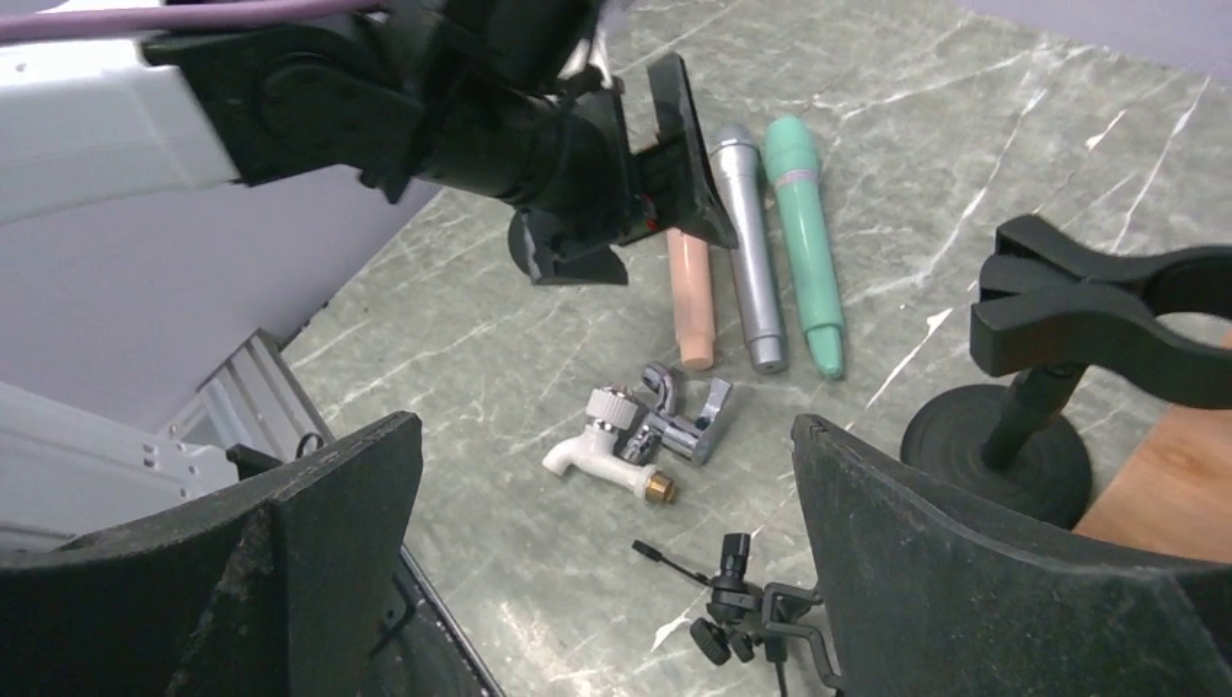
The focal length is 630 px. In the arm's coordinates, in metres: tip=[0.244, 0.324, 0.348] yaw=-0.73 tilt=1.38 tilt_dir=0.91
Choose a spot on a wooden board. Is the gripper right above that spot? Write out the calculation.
Wooden board: pixel (1161, 511)
Where the gripper would land: (722, 540)
Offset right in the picture ≈ 0.225 m
Offset up in the picture ≈ 0.036 m
Picture right, in the arm's axes = (cos(yaw), sin(yaw)) = (cos(-0.73), sin(-0.73)) = (0.745, -0.667)
Picture up, in the arm's axes = (-sin(yaw), cos(yaw)) = (0.667, 0.745)
Move = offset right · picture right + offset up · picture up = 0.225 · (0.745, -0.667) + 0.036 · (0.667, 0.745) = (0.192, -0.123) m
Goal = tip + move = (0.244, 0.324) + (0.192, -0.123) = (0.436, 0.201) m
Length of the move = √(0.192² + (-0.123)²) = 0.228 m
Lined up (within 0.02 m)? 0.228 ≥ 0.02, so no
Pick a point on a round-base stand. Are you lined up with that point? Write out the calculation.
Round-base stand: pixel (1040, 487)
Where the gripper would land: (722, 540)
Offset right in the picture ≈ 0.167 m
Offset up in the picture ≈ 0.055 m
Picture right, in the arm's axes = (cos(yaw), sin(yaw)) = (cos(-0.73), sin(-0.73)) = (0.745, -0.667)
Picture up, in the arm's axes = (-sin(yaw), cos(yaw)) = (0.667, 0.745)
Move = offset right · picture right + offset up · picture up = 0.167 · (0.745, -0.667) + 0.055 · (0.667, 0.745) = (0.161, -0.070) m
Goal = tip + move = (0.244, 0.324) + (0.161, -0.070) = (0.405, 0.254) m
Length of the move = √(0.161² + (-0.070)²) = 0.176 m
Lined up (within 0.02 m)? 0.176 ≥ 0.02, so no
